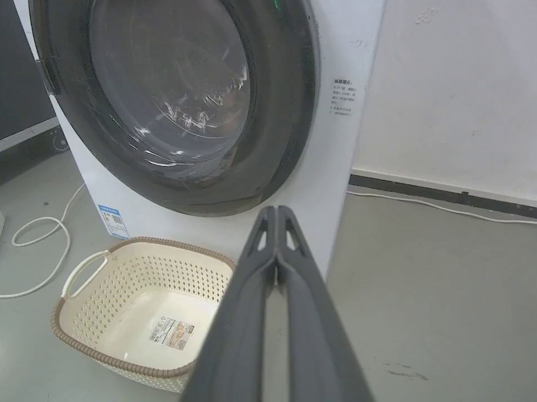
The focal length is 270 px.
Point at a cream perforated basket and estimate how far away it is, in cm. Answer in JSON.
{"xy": [135, 317], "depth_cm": 60.2}
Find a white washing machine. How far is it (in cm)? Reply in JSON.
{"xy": [207, 88], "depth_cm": 45.2}
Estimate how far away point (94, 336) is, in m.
0.529
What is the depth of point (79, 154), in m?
0.612
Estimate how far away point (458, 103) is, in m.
0.776
